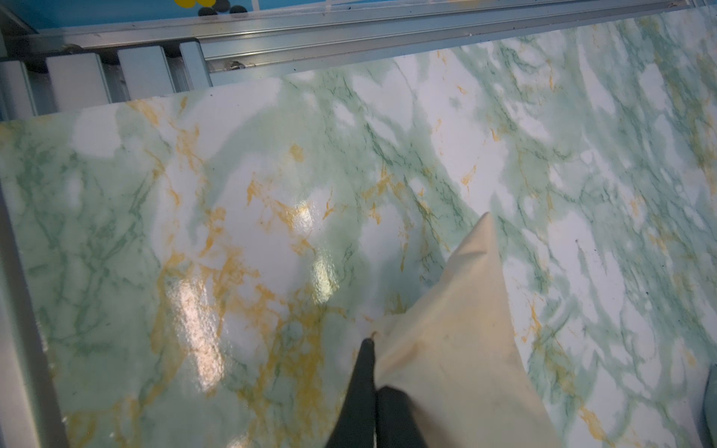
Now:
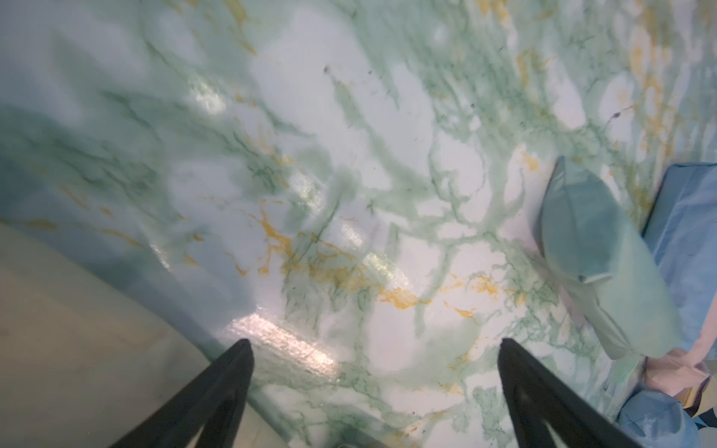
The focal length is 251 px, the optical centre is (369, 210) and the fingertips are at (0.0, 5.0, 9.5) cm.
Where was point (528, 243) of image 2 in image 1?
[695, 440]
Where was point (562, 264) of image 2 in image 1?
out of view
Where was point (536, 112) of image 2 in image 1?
[688, 317]
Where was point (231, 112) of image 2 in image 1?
[536, 244]
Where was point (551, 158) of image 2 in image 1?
[705, 362]
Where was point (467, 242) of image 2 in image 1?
[644, 403]
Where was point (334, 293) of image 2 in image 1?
[554, 385]
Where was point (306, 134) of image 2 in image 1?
[562, 268]
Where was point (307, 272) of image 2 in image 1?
[543, 356]
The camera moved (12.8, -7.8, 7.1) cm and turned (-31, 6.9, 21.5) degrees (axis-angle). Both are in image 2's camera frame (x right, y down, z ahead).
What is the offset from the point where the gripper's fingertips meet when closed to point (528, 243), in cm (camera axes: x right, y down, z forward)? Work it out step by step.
In image 1: (695, 440)
Lens distortion: small
With the camera's turn undone = (695, 440) rotated by (31, -6.9, -21.5) degrees = (607, 164)
Parallax in x = 607 − 528 = 79 px
Pixels from centre = 607 − 369 = 238 px
Depth = (focal length × move right − pixels from centre × move ahead) / parallax = (251 × 12.8 − 238 × 7.1) / 79 = (3212.8 − 1689.8) / 79 = 1523 / 79 = 19.3 cm
Right of the camera = (x − centre x) × depth / focal length = (528 − 369) × 19.3 / 251 = 12.2 cm
Down from the camera = (y − centre y) × depth / focal length = (243 − 210) × 19.3 / 251 = 2.5 cm
Offset = (right, down, depth) − fingertips = (12.2, 2.5, 19.3) − (0.0, 5.0, 9.5) = (12.2, -2.5, 9.8) cm
Is that point where the fingertips would close? no
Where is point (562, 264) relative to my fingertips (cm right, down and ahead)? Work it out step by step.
In image 1: out of view, so can't triangulate
Estimated depth ≈ 15.5 cm
Right of the camera ≈ 11.9 cm
Down from the camera ≈ 3.1 cm
Offset = (right, down, depth) − fingertips = (11.9, 3.1, 15.5) − (0.0, 5.0, 9.5) = (11.9, -1.9, 6.0) cm
Is that point where the fingertips would close? no
